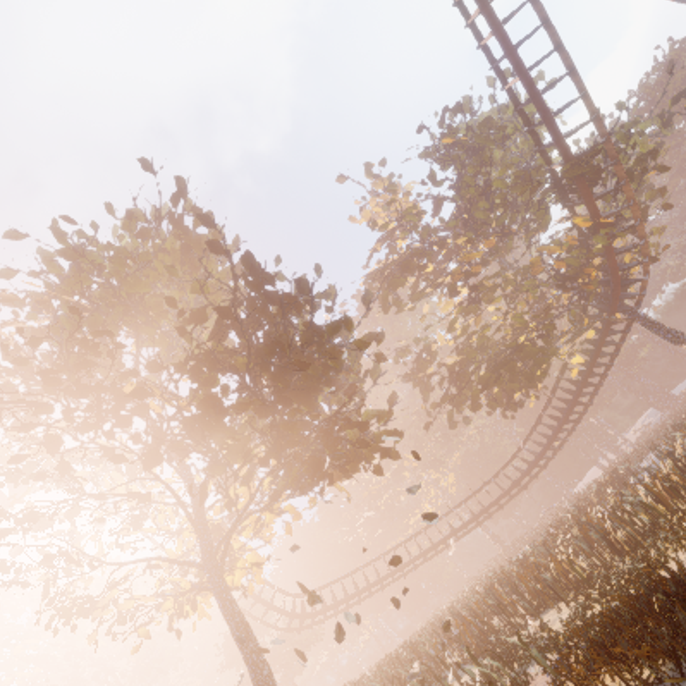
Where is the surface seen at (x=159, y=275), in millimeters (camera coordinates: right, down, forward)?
(-4993, -1706, 14729)

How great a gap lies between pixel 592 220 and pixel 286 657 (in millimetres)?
36087

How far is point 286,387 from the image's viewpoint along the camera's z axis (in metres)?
10.9

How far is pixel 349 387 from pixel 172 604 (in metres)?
7.99

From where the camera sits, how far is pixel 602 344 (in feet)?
94.1

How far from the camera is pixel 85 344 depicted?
9577 millimetres

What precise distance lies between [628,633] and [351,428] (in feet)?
24.2

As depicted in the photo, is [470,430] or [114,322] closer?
[114,322]

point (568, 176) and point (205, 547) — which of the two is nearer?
point (205, 547)

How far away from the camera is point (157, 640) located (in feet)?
147

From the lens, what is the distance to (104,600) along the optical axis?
11880mm

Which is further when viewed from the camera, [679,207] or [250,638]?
[679,207]

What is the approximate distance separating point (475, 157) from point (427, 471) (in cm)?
3931

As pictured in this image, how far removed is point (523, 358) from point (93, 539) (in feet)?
62.6

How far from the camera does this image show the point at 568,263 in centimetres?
2349

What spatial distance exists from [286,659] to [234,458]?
127 ft

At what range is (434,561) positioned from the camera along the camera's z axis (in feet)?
250

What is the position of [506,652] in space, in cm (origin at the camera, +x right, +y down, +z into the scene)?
(394, 758, 1286)

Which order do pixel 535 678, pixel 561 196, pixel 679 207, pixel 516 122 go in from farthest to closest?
pixel 679 207, pixel 516 122, pixel 561 196, pixel 535 678

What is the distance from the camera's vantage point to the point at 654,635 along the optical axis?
19.6ft

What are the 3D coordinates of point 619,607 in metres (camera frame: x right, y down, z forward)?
(4.22, 4.12, 8.38)

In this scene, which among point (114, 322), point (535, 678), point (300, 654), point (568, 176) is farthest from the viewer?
point (568, 176)

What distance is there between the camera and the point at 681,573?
739 centimetres
